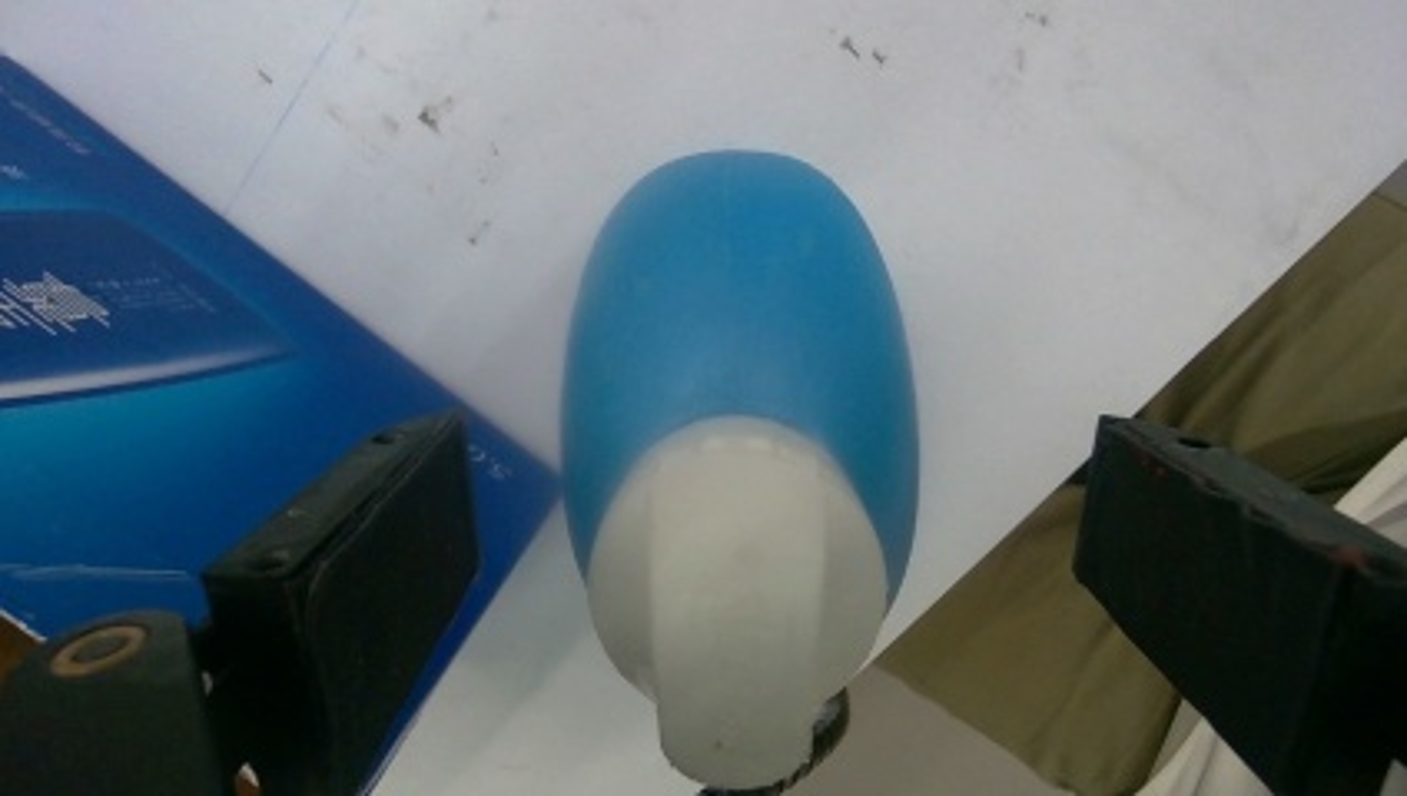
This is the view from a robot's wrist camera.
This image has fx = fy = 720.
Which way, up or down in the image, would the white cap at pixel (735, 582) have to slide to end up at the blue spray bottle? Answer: up
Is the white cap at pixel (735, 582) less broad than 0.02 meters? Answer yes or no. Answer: No
